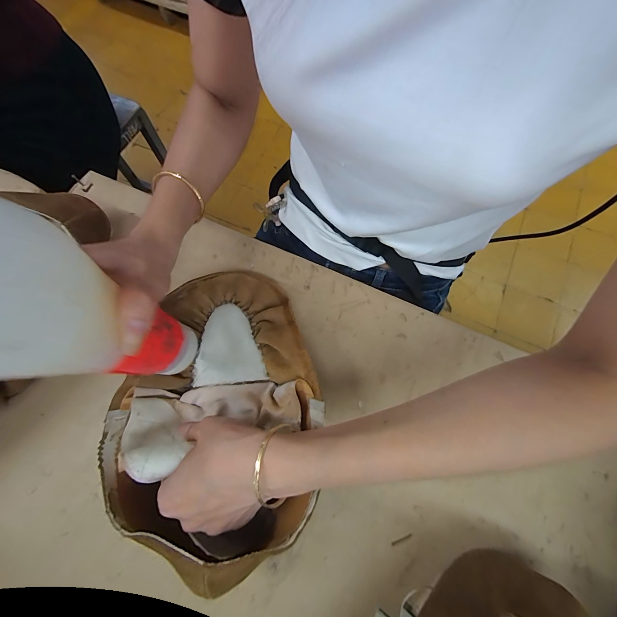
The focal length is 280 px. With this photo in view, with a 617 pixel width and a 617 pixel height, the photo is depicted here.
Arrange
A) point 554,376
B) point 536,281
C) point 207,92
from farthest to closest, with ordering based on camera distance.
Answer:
1. point 536,281
2. point 207,92
3. point 554,376

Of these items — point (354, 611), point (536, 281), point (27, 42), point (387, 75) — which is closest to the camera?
point (387, 75)

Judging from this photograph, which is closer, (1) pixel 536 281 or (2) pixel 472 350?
(2) pixel 472 350

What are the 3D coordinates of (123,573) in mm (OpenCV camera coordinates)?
(-163, 234, 250)

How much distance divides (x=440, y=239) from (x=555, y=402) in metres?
0.170

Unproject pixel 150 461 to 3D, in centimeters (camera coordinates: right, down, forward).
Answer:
(-11.9, 11.5, 21.2)

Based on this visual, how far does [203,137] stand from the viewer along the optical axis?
0.937 ft

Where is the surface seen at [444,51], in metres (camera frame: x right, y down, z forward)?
(0.064, -0.121, 0.133)

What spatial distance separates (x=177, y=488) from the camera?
0.192 meters

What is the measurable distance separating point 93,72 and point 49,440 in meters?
0.736

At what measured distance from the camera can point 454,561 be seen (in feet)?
0.801

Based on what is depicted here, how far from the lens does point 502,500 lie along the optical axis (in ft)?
0.826

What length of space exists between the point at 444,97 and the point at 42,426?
426mm

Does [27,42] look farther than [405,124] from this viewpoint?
Yes

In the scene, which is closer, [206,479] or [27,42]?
[206,479]

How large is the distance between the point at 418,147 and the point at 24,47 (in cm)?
75.9

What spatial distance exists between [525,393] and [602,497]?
21.2cm

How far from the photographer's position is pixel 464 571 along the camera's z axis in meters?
0.230

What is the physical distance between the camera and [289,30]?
15.9cm

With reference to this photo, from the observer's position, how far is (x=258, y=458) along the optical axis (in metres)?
0.172

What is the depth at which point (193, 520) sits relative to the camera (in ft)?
0.641

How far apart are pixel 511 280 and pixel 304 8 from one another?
1.272 meters

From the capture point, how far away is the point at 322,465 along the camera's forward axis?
165 mm
